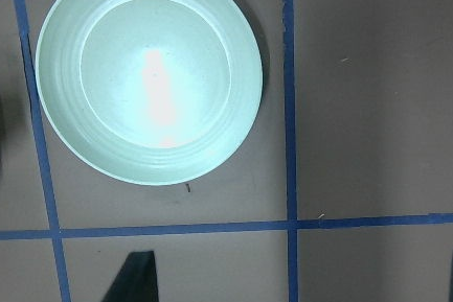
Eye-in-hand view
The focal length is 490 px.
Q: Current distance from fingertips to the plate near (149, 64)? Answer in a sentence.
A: The Euclidean distance from the gripper fingertips to the plate is 0.324 m.
